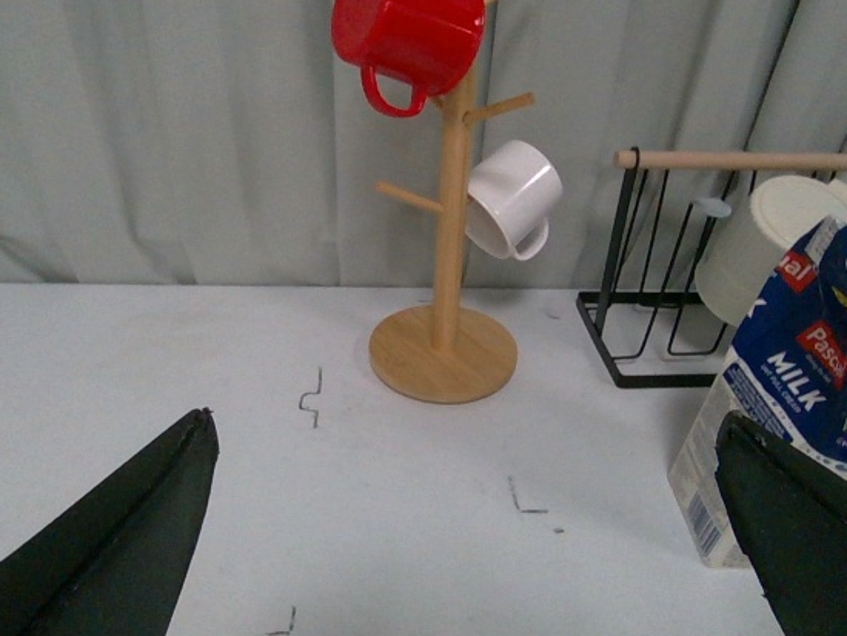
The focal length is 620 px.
range to the cup at (407, 22) from gripper tips: 0.29 m
